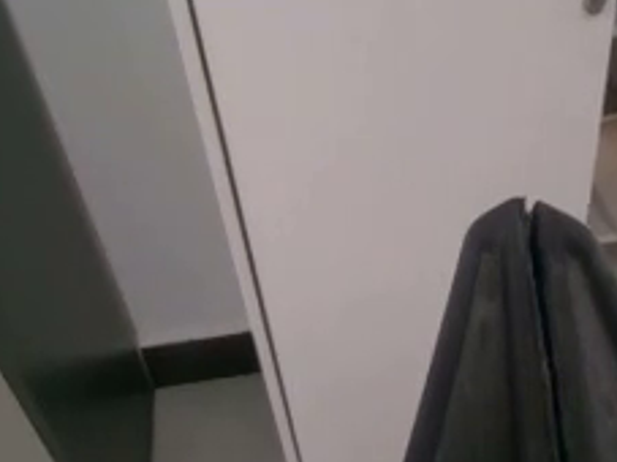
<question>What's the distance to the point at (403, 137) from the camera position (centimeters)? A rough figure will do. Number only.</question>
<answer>58</answer>
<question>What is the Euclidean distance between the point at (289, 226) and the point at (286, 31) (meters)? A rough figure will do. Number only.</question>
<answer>0.15</answer>
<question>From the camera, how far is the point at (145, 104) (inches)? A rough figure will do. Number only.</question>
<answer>35</answer>
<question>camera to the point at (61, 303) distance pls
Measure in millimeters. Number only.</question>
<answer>841</answer>
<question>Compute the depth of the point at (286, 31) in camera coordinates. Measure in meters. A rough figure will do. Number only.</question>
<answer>0.52</answer>
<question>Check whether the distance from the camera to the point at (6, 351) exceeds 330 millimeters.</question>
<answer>Yes</answer>
